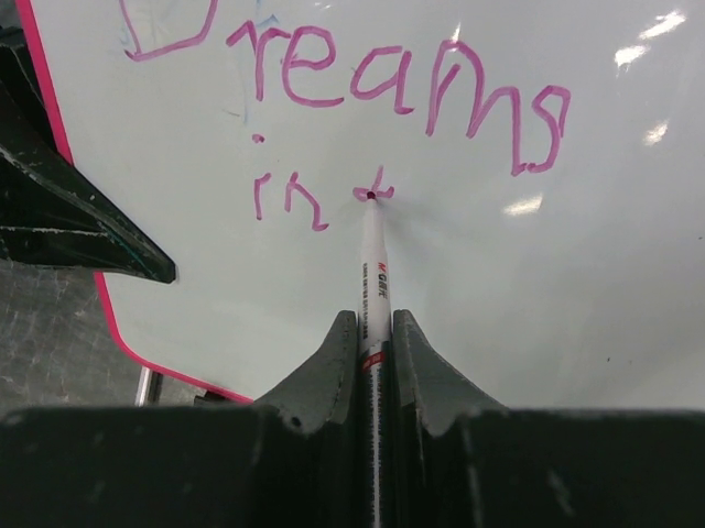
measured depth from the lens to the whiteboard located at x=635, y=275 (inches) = 6.8
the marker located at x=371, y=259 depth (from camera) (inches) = 6.1
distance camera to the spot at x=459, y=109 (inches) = 6.3
